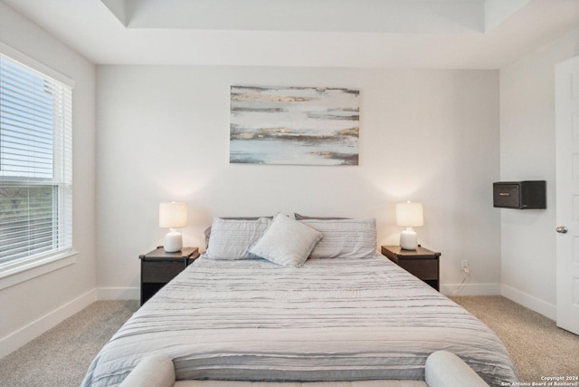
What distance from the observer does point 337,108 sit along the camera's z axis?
3.12 metres

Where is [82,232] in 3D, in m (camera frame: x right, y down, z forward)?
(-2.13, 0.40, 2.88)

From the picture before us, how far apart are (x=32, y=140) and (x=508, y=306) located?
4.71 meters

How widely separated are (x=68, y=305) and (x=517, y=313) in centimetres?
433

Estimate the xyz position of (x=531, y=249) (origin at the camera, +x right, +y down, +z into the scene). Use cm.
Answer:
(248, 58, 286)

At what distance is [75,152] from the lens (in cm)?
279

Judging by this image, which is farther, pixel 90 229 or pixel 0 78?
pixel 90 229

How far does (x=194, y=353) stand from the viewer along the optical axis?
1139mm

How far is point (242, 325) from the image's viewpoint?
50.6 inches

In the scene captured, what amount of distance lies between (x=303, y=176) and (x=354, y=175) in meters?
0.57

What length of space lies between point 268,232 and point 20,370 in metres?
1.93

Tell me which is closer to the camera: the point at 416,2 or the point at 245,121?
the point at 416,2

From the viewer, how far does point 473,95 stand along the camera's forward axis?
320 centimetres

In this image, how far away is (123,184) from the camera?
3.08 meters

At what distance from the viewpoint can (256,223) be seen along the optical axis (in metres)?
2.67

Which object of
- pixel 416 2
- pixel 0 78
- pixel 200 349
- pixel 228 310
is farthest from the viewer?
pixel 416 2

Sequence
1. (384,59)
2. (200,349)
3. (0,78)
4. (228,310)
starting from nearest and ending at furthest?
(200,349) < (228,310) < (0,78) < (384,59)

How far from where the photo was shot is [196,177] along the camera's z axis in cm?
310

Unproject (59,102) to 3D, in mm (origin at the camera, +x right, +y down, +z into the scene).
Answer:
(-2148, -844, 2604)

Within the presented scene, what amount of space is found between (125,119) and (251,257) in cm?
210

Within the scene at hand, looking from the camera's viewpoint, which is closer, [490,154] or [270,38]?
[270,38]

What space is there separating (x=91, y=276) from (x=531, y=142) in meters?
4.81

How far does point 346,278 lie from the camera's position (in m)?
1.96
